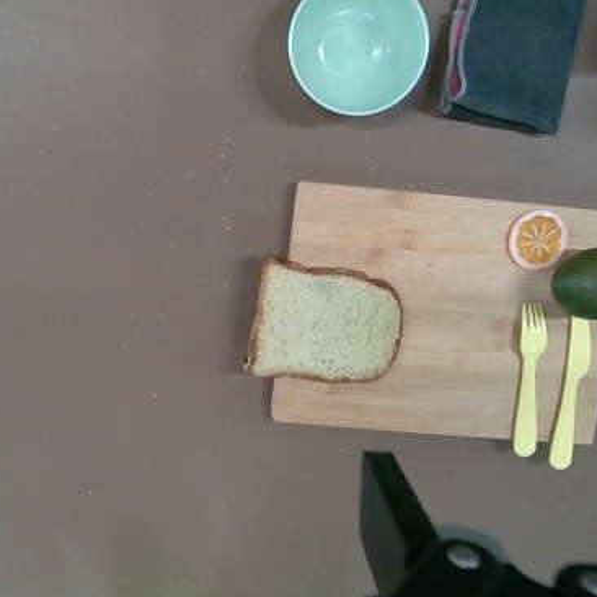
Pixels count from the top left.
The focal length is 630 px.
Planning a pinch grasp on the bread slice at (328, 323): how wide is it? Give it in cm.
13.8cm
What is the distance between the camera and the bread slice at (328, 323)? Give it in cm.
59.3cm
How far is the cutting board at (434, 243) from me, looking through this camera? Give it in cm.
60.1cm
